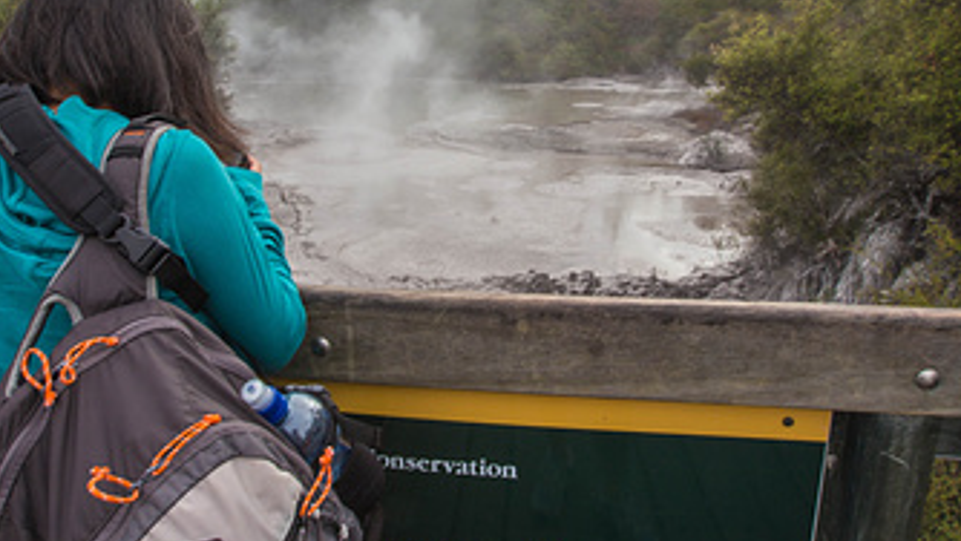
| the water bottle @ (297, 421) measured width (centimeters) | 5 |
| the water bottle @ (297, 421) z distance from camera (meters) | 0.98 |
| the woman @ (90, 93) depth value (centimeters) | 106 |
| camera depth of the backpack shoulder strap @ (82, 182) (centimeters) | 93 |
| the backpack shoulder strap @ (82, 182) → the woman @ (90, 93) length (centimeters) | 17 |
